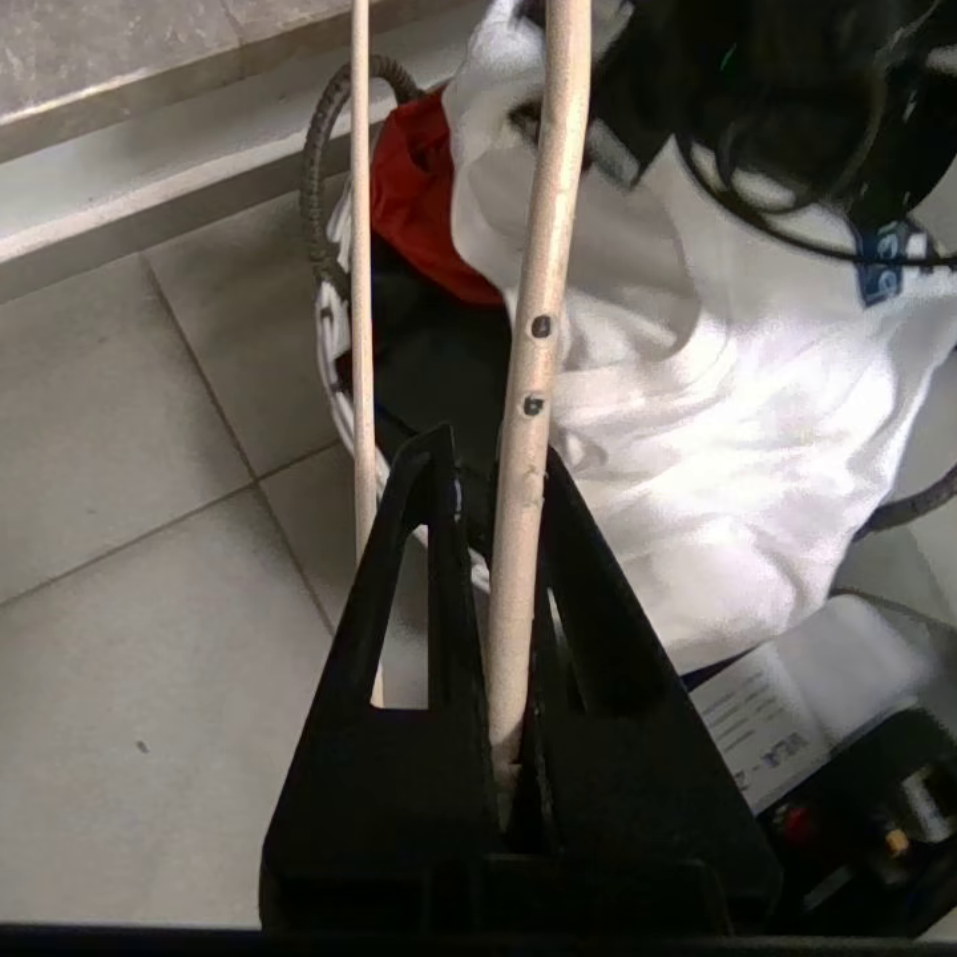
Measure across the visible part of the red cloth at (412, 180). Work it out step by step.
Actual span ≈ 10.5 cm
Edges: (392, 112), (444, 288)
Apparent span = √((444 - 392)² + (288 - 112)²) = 184 px
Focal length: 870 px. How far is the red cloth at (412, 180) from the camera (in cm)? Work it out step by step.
Distance = focal length × actual span / apparent span = 870 × 10.5 / 184 = 49.6 cm
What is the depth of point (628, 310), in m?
0.455
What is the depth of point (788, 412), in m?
0.479
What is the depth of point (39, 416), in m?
0.778
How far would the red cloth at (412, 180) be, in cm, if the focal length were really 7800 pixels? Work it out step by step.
Distance = focal length × actual span / apparent span = 7800 × 10.5 / 184 = 445.1 cm
